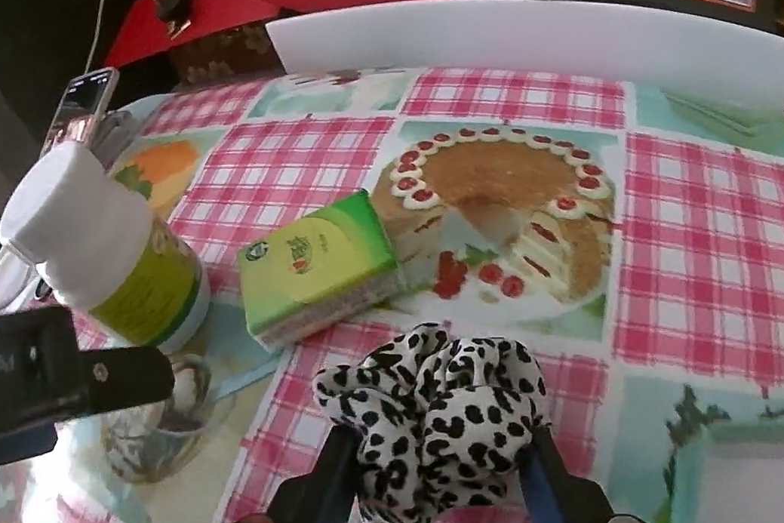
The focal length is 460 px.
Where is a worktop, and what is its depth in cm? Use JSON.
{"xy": [713, 207], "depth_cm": 18.1}
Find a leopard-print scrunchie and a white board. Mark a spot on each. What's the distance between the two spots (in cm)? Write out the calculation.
Leopard-print scrunchie: at (438, 426), depth ≈ 11.1 cm
White board: at (532, 41), depth ≈ 27.2 cm
Offset across the image ≈ 22.4 cm
Depth offset = 27.2 - 11.1 = 16.1 cm
Straight-line distance = √(offset across the image² + depth offset²) = √(22.4² + 16.1²) = 27.6 cm
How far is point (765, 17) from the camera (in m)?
0.20
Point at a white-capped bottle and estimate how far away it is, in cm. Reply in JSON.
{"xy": [109, 253], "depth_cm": 14.7}
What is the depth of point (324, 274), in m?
0.17
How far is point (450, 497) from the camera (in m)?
0.11
